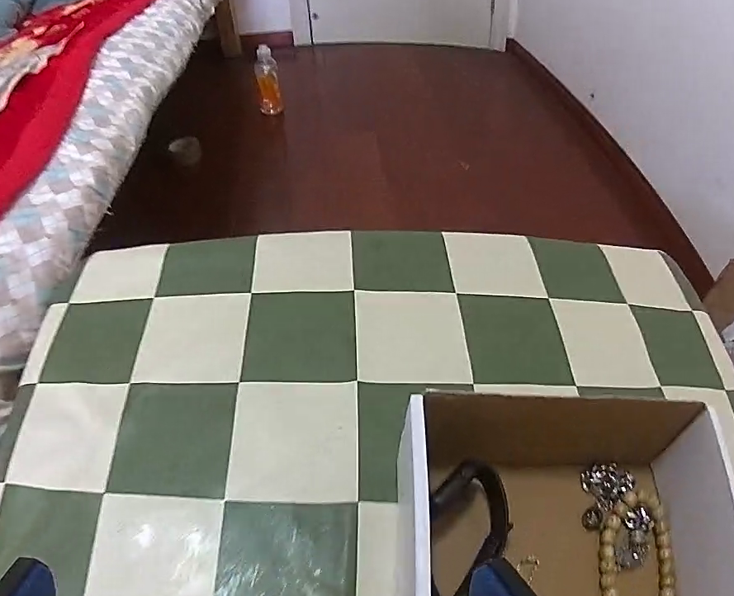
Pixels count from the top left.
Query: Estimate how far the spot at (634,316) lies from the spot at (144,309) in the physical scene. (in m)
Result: 0.390 metres
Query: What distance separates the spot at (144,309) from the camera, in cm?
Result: 35.7 centimetres
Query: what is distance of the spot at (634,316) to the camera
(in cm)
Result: 38.0 centimetres
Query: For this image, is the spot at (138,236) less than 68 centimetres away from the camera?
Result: No
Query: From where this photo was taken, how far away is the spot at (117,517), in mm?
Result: 244 millimetres
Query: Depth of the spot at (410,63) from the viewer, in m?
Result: 1.931 metres
